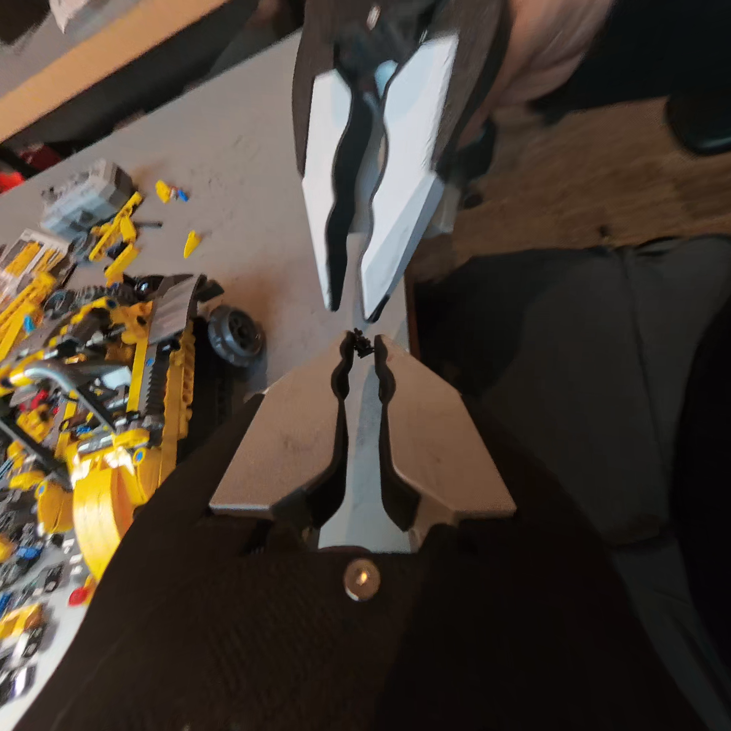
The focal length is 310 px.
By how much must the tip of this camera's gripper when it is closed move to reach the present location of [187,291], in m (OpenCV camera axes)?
(-0.094, -0.024, 0.010)

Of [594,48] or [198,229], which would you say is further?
[198,229]

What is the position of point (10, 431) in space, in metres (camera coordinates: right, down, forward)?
(-0.166, 0.031, 0.143)

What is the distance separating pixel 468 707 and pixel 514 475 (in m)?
0.043

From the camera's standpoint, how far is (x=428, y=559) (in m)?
0.052

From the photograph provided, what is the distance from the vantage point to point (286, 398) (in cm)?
9.4

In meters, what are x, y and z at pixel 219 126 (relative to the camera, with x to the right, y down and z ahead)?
(-0.166, -0.271, 0.349)

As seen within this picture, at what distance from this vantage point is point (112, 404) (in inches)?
6.74

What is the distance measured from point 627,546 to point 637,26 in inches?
10.84

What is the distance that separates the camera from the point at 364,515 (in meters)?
0.150

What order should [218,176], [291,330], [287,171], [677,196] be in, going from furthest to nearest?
[677,196]
[218,176]
[287,171]
[291,330]

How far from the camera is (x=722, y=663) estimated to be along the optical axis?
156mm

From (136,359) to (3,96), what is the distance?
22.87 inches

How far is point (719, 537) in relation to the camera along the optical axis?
5.96 inches

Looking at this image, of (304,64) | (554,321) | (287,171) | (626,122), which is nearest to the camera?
(304,64)

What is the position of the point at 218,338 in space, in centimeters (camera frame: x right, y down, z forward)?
(-8.5, -1.6, 17.7)

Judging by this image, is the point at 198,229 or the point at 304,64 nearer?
the point at 304,64

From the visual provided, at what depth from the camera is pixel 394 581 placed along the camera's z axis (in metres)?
0.050

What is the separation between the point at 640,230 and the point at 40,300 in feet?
3.962

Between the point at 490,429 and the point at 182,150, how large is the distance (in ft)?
1.510

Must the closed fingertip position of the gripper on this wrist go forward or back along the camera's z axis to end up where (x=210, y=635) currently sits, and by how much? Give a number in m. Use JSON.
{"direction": "back", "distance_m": 0.108}

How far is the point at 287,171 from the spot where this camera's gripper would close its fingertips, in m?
0.211

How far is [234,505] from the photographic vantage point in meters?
0.064

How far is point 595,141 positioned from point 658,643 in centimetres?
126.7

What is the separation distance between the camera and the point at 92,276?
0.328 metres

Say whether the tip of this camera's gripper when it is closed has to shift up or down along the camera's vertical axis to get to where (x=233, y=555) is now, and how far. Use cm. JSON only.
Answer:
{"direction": "down", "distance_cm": 5.0}
